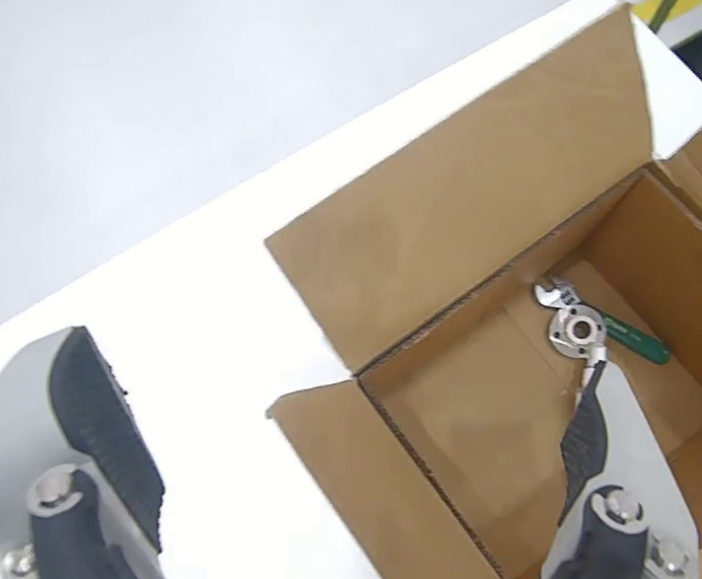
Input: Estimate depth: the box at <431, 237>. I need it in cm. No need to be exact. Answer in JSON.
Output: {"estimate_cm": 33}
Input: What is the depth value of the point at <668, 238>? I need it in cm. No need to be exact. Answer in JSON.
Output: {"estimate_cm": 42}
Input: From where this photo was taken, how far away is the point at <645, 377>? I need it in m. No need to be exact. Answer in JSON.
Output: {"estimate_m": 0.49}
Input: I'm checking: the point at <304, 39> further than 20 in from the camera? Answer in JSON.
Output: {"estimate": true}
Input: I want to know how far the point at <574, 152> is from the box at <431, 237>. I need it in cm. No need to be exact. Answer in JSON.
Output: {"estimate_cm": 13}
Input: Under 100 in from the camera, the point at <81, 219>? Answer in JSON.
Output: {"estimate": true}
